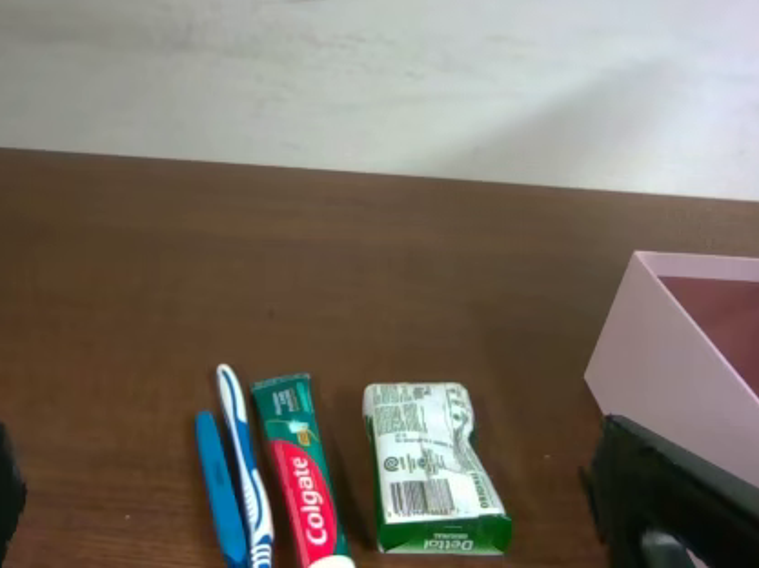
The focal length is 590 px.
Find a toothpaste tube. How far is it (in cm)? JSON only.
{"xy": [281, 394], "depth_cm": 32.8}
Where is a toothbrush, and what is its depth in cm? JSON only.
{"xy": [257, 507], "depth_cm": 26.3}
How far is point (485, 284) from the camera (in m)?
0.454
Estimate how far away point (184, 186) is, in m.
0.582
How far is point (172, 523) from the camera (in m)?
0.268
